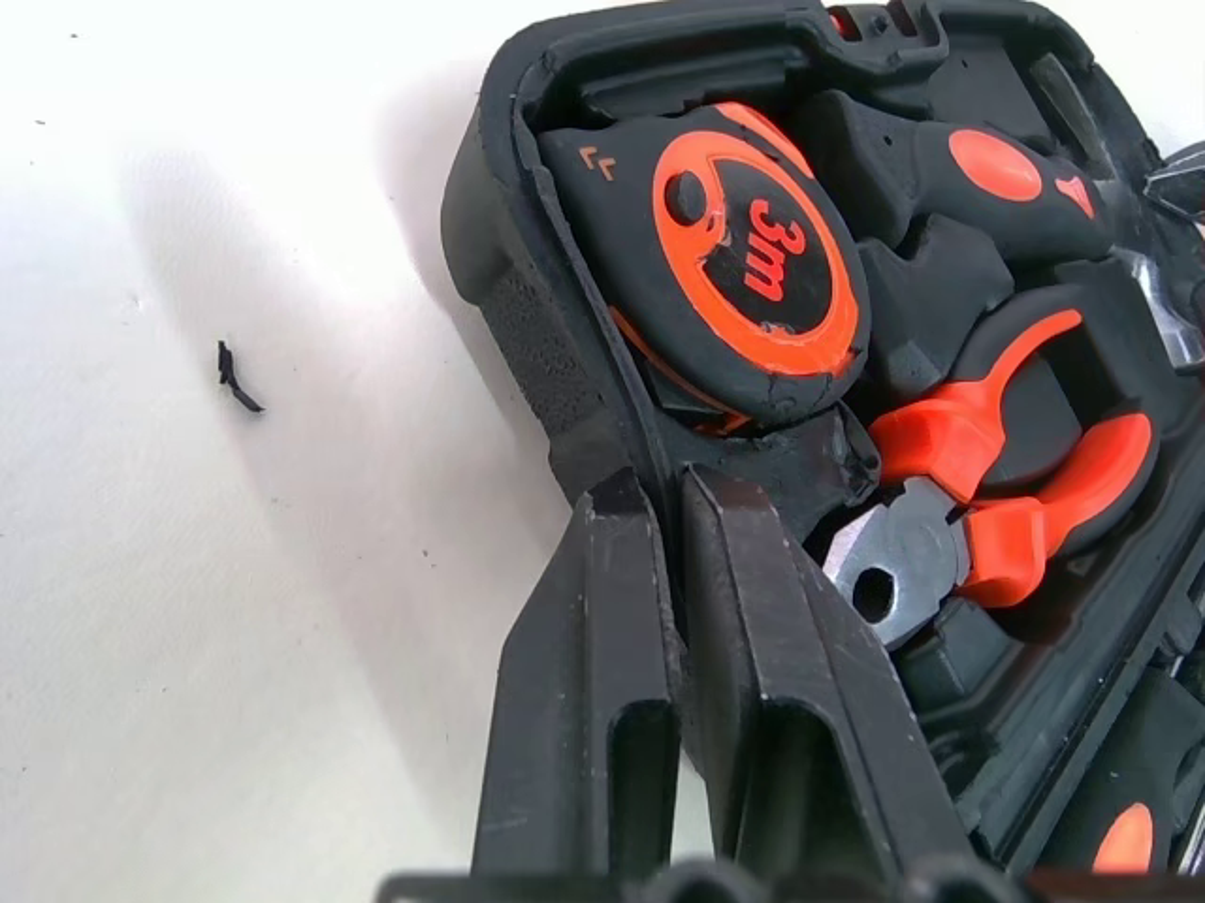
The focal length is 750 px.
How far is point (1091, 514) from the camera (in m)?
0.151
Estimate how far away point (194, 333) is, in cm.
10.8
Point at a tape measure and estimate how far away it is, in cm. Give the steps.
Location: (722, 254)
Endpoints: (652, 116), (801, 416)
Size in pixels = sqrt((801 - 652)**2 + (416 - 116)**2) = 335 px
True size ~ 5.3 cm
Distance = focal length * true size / size in pixels = 750 * 5.3 / 335 = 11.9 cm
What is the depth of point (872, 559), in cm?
12.2
